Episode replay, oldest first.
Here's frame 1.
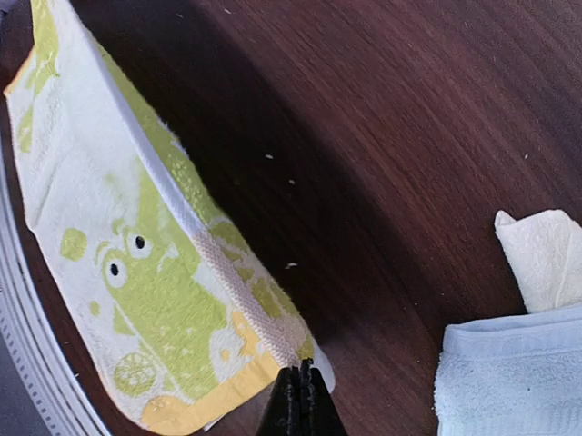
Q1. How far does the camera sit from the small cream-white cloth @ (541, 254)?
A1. 13 cm from the camera.

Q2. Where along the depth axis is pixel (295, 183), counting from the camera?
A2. Depth: 18 cm.

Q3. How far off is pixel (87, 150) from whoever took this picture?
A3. Approximately 20 cm.

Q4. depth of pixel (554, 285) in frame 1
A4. Maybe 13 cm.

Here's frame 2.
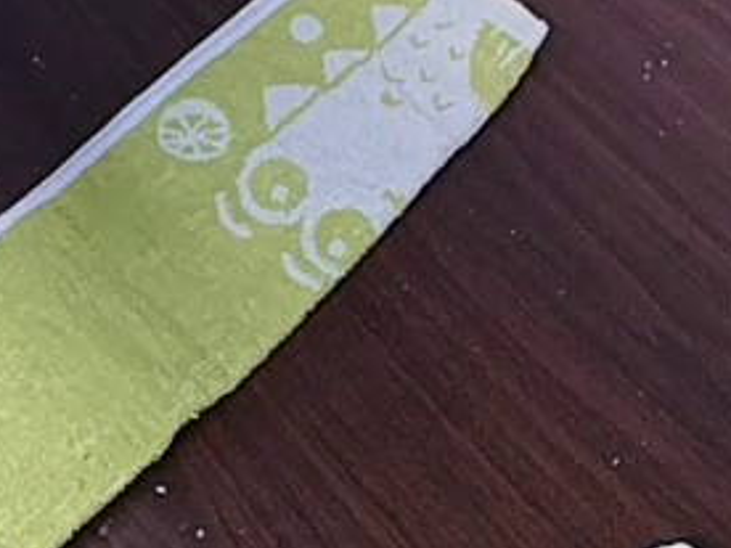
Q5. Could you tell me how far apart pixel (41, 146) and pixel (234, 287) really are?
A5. The distance is about 12 cm.

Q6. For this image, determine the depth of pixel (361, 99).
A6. Around 38 cm.

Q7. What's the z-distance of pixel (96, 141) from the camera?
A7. It's 37 cm away.

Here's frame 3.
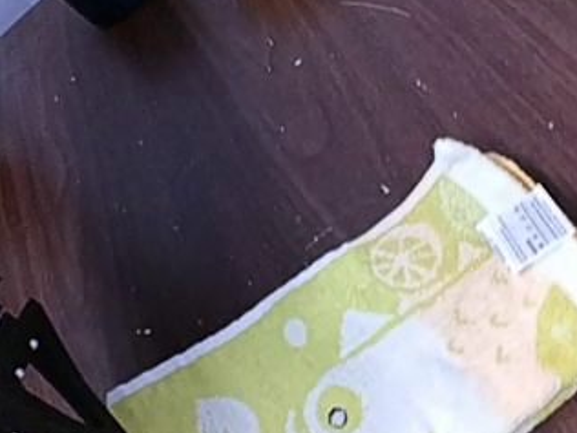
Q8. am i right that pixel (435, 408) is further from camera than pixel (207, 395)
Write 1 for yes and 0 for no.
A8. 0

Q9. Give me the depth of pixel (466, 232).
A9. Approximately 27 cm.

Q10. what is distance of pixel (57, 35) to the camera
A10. Somewhere near 58 cm.

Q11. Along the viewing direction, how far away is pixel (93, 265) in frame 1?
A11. Roughly 21 cm.

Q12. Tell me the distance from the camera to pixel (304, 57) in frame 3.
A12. Maybe 40 cm.

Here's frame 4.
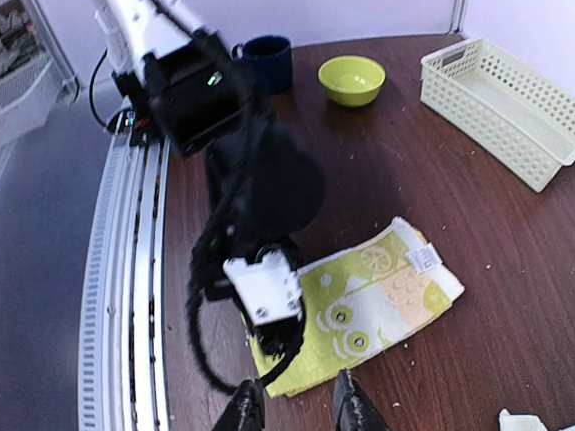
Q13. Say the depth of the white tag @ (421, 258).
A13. 38 cm, roughly.

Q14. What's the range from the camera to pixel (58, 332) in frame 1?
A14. It's about 22 cm away.

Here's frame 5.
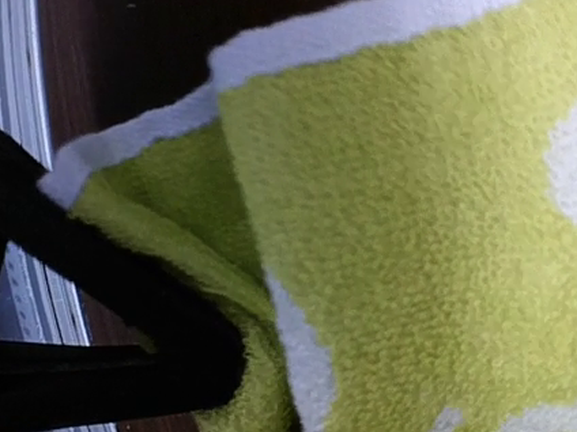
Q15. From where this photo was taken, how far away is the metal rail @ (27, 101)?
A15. Close to 19 cm.

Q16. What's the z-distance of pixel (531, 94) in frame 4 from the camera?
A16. That's 50 cm.

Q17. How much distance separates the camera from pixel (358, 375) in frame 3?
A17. 27 cm.

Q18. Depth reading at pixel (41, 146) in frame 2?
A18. 38 cm from the camera.

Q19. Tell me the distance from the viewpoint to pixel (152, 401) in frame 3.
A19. Depth: 31 cm.

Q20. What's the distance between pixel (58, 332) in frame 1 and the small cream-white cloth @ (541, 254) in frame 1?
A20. Just about 39 cm.

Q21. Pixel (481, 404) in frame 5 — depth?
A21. That's 6 cm.

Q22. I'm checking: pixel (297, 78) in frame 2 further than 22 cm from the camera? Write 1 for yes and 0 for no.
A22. 1

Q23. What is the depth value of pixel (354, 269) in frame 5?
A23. Somewhere near 7 cm.

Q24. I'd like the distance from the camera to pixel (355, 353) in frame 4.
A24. I'd say 33 cm.

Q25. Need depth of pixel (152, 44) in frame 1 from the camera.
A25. 22 cm.

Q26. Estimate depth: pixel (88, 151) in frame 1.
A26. Roughly 20 cm.

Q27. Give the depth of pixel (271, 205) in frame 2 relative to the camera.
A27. The camera is 36 cm from pixel (271, 205) in frame 2.

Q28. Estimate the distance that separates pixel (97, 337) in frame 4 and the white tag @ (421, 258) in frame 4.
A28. Around 42 cm, point to point.

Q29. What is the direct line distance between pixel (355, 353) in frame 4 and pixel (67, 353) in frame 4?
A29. 37 cm

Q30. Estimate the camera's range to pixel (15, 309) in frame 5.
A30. 27 cm from the camera.

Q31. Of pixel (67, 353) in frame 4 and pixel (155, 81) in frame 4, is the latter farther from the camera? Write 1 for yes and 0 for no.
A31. 0

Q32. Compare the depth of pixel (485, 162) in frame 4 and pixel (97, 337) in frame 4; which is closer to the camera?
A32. pixel (97, 337) in frame 4

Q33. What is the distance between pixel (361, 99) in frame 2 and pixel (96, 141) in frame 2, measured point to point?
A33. ~12 cm

